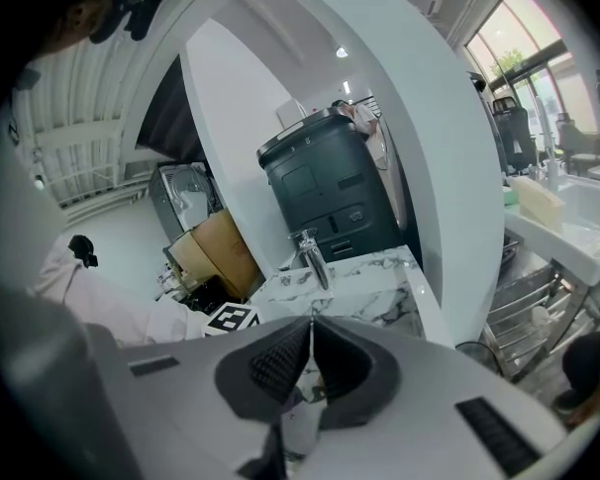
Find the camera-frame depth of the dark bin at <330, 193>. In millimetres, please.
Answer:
642 millimetres.
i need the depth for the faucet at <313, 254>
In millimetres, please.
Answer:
351 millimetres.
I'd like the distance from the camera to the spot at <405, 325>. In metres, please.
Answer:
0.285 metres.
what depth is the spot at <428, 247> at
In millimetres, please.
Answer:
405 millimetres.
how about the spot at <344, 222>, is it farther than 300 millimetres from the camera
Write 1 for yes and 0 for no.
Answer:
1
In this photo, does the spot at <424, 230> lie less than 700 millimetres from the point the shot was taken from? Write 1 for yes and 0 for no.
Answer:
1
